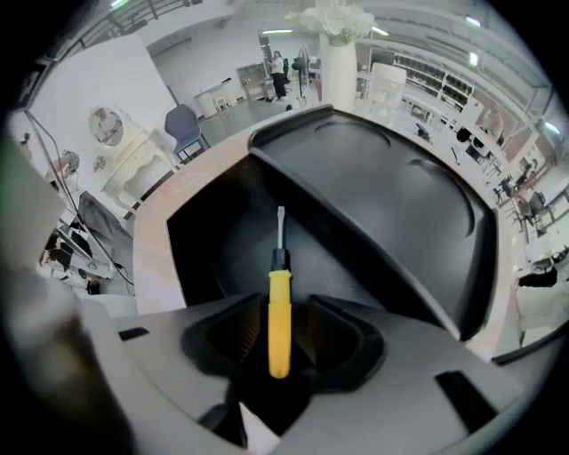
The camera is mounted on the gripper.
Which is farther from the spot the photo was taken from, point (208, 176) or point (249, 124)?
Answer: point (249, 124)
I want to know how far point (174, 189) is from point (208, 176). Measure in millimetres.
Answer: 100
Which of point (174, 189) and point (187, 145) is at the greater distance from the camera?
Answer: point (187, 145)
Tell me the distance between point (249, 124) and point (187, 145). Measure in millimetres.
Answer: 1413
